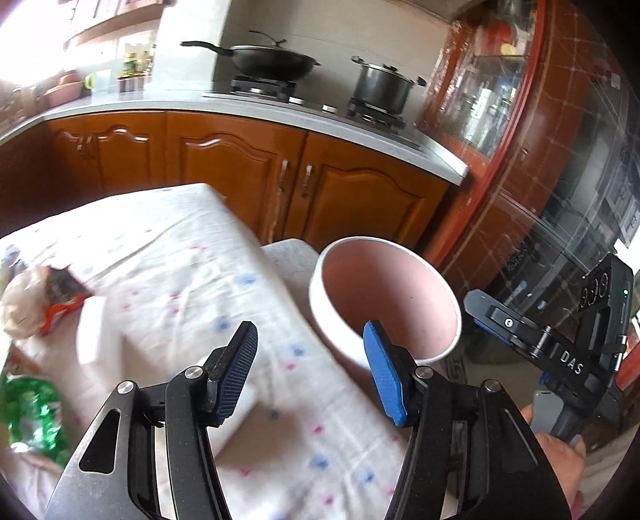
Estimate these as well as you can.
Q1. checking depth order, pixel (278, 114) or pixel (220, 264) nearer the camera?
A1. Pixel (220, 264)

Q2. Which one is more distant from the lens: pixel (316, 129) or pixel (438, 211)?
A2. Pixel (438, 211)

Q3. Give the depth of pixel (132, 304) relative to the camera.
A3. 20.0 cm

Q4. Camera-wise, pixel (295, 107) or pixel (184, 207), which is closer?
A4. Pixel (184, 207)

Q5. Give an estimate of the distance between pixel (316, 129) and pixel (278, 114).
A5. 10.8 cm

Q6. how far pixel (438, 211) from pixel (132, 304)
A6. 87.7 cm

